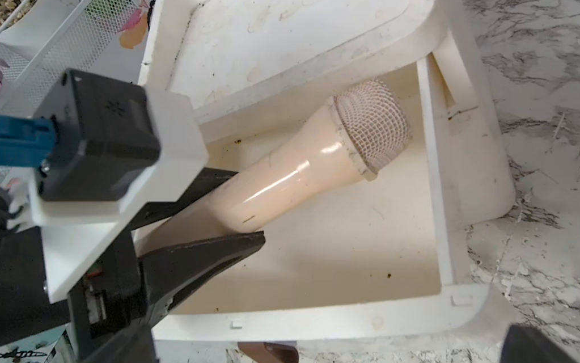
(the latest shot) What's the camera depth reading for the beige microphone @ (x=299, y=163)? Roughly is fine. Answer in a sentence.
The range from the camera to the beige microphone @ (x=299, y=163) is 0.19 metres.
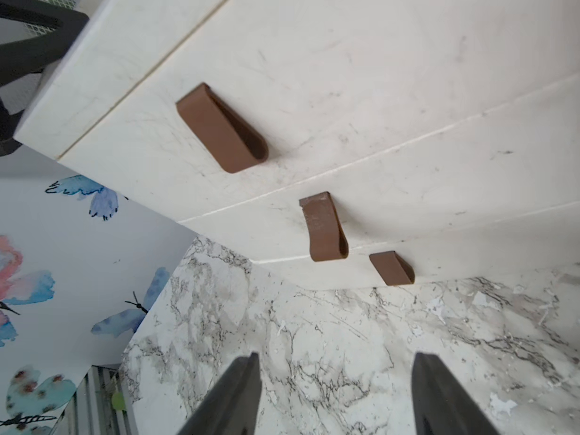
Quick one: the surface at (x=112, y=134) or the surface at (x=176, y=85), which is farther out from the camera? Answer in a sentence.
Of the pair the surface at (x=176, y=85) and the surface at (x=112, y=134), the one farther out is the surface at (x=112, y=134).
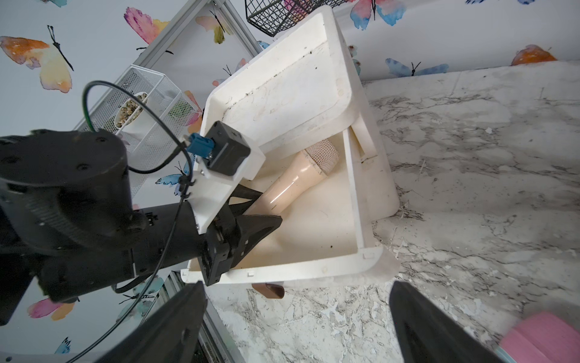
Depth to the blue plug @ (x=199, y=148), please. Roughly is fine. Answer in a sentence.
The blue plug @ (x=199, y=148) has a depth from the camera of 0.15 metres.
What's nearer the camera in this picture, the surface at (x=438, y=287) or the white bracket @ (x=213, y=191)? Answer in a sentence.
Of the white bracket @ (x=213, y=191) and the surface at (x=438, y=287), the one nearer the lens is the white bracket @ (x=213, y=191).
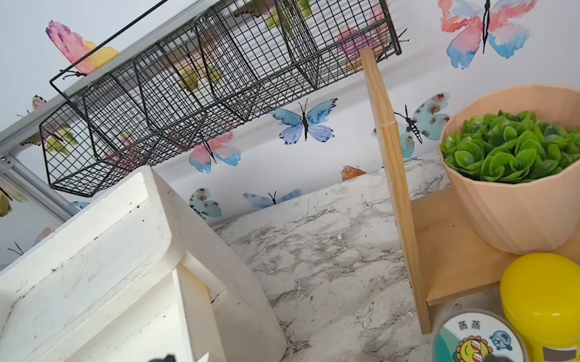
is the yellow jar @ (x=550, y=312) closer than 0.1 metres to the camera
No.
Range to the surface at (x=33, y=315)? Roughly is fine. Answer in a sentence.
In this image, the depth of the surface at (x=33, y=315) is roughly 0.43 metres.
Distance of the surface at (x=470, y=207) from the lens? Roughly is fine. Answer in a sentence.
The surface at (x=470, y=207) is at a depth of 0.32 metres.
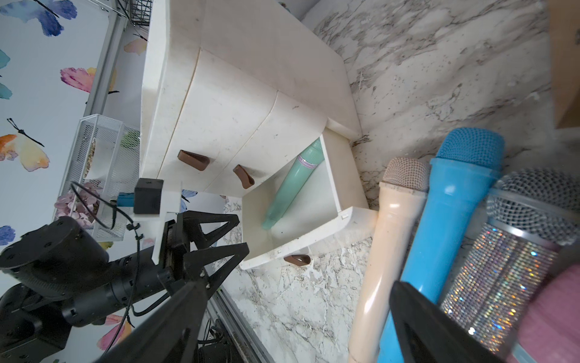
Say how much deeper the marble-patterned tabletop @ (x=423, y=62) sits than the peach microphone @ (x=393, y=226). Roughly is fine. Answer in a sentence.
In this image, the marble-patterned tabletop @ (x=423, y=62) is behind the peach microphone @ (x=393, y=226) by roughly 0.04 metres.
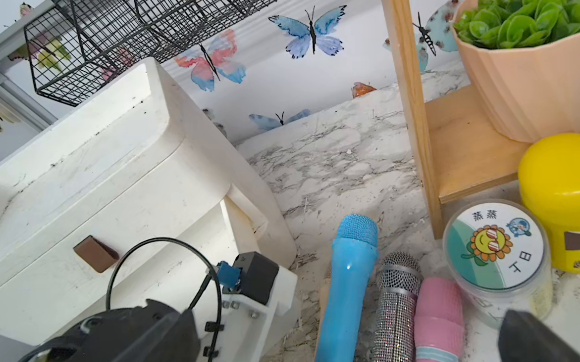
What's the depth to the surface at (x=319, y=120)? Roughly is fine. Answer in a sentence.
Along the camera's viewing axis, the surface at (x=319, y=120) is 0.69 metres out.
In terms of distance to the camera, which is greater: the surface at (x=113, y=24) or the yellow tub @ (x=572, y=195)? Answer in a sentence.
Of the two, the surface at (x=113, y=24) and the yellow tub @ (x=572, y=195), the farther is the surface at (x=113, y=24).
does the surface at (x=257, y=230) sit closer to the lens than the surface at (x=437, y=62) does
Yes.
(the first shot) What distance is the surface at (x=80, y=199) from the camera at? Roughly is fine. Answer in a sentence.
The distance between the lens and the surface at (x=80, y=199) is 0.13 metres.
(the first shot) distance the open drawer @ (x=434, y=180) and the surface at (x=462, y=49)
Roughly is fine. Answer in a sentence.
Measured in 3D, the distance from the open drawer @ (x=434, y=180) to the surface at (x=462, y=49) is 0.11 metres.
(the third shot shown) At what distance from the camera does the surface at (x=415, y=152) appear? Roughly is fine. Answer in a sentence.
The distance between the lens and the surface at (x=415, y=152) is 0.41 metres.
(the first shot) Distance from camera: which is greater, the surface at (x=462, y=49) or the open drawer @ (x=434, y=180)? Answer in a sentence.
Of the surface at (x=462, y=49) and the open drawer @ (x=434, y=180), the one sitting further away is the surface at (x=462, y=49).
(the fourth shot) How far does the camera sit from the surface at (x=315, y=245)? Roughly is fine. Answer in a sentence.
Relative to the camera, the surface at (x=315, y=245) sits at a depth of 0.62 metres.
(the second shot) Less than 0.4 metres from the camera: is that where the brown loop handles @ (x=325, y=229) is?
Yes.
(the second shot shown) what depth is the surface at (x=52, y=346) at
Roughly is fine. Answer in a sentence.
By my estimate, the surface at (x=52, y=346) is 0.56 metres from the camera.
